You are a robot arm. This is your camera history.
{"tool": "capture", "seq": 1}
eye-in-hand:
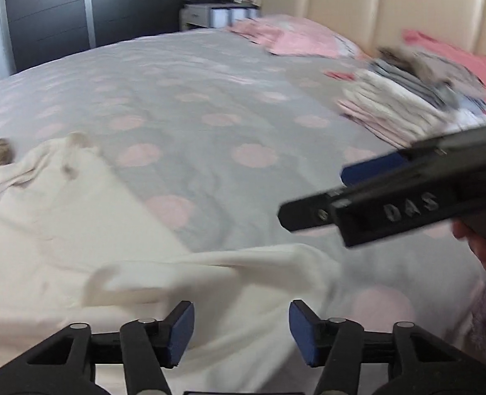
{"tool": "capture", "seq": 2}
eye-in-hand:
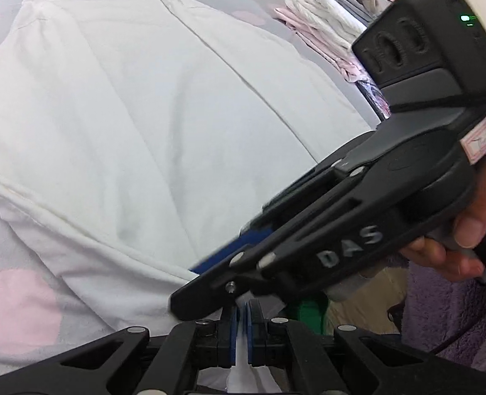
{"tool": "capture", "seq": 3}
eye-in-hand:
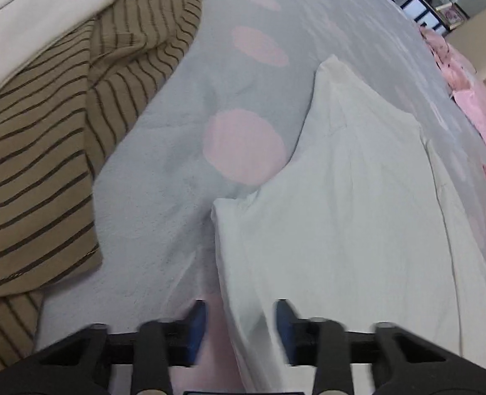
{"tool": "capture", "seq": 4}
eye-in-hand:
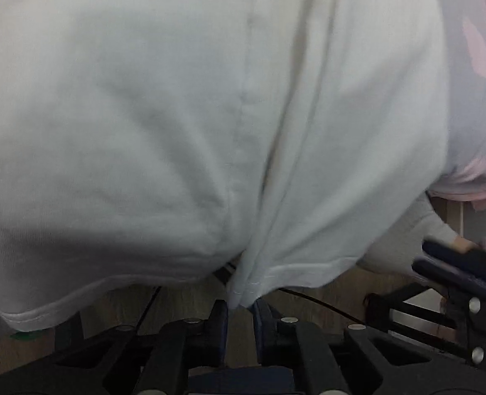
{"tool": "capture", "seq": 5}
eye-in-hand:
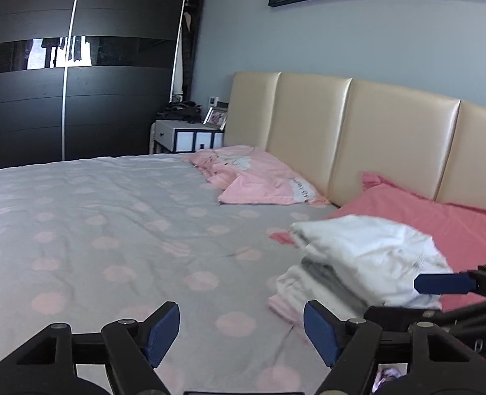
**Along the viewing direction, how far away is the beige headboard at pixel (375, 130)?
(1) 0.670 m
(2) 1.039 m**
2

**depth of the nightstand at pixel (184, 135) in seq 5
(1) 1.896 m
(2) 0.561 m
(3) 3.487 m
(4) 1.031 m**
1

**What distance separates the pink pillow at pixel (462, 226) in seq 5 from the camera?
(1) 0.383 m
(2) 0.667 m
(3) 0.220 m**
2

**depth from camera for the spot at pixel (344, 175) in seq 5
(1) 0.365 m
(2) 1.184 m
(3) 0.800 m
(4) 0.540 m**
2

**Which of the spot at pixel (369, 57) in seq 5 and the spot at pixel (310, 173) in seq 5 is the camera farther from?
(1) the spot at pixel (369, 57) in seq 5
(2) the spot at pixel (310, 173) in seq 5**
2

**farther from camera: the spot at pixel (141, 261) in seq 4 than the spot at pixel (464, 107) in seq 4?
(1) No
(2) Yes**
1

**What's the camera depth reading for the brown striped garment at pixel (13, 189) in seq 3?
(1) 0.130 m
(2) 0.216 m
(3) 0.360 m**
1

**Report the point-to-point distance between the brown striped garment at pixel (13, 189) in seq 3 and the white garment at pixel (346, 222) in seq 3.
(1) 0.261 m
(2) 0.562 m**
1

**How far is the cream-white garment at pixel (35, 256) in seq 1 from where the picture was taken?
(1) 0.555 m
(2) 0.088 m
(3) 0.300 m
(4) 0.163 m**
3

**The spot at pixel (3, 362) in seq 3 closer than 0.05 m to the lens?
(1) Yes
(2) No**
2

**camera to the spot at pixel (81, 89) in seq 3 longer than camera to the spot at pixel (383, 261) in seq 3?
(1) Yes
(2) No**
2

